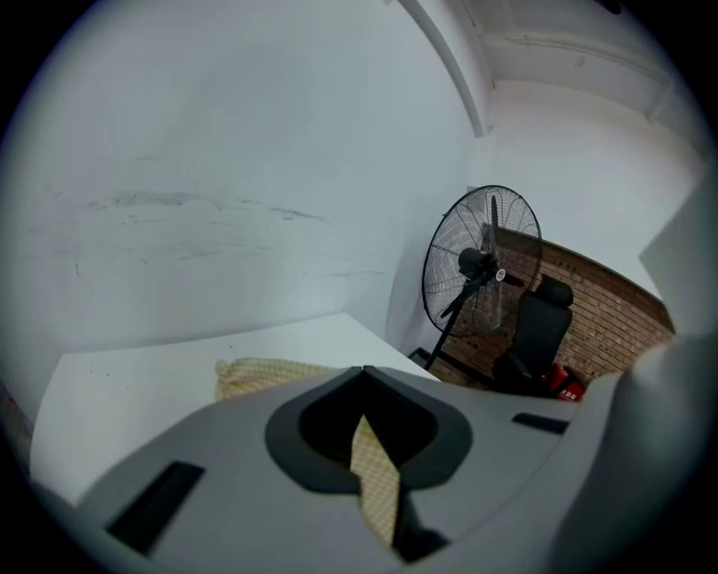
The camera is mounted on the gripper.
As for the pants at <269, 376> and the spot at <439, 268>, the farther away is the spot at <439, 268>.
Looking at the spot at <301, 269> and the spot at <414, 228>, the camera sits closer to the spot at <301, 269>.
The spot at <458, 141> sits 754 mm from the camera.
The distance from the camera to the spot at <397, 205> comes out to 582 mm.
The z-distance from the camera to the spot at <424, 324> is 1380 mm.
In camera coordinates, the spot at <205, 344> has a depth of 276 mm.
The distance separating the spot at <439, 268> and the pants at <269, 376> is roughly 691 mm.
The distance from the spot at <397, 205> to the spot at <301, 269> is 421 mm.
